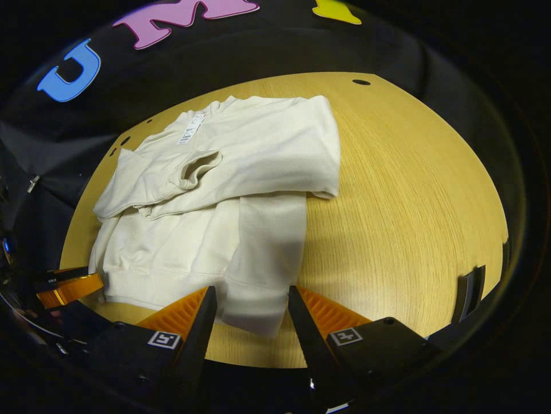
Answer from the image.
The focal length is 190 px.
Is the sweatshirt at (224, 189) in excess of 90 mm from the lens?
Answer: yes
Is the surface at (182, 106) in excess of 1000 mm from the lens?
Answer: no
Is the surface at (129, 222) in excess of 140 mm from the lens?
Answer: yes
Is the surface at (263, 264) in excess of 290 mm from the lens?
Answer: no
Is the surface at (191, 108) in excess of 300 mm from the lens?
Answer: yes
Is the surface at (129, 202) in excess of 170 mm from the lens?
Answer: yes
